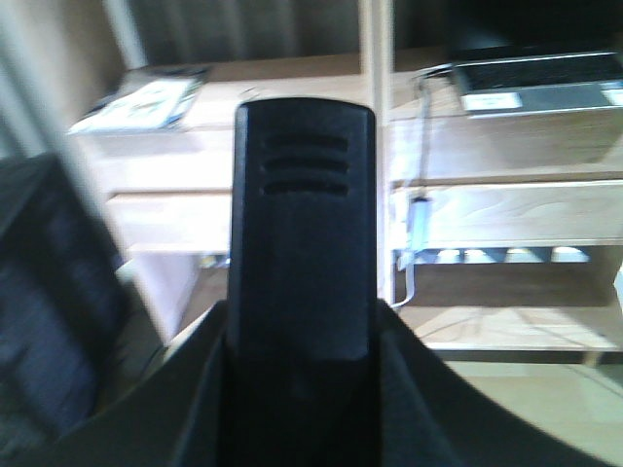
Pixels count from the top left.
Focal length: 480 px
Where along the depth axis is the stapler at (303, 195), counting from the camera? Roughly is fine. 11 cm
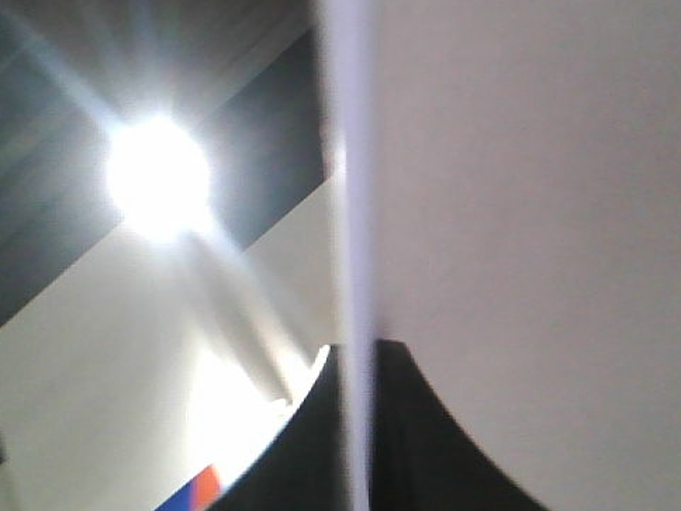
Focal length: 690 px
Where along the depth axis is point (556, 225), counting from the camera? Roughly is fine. 20 cm
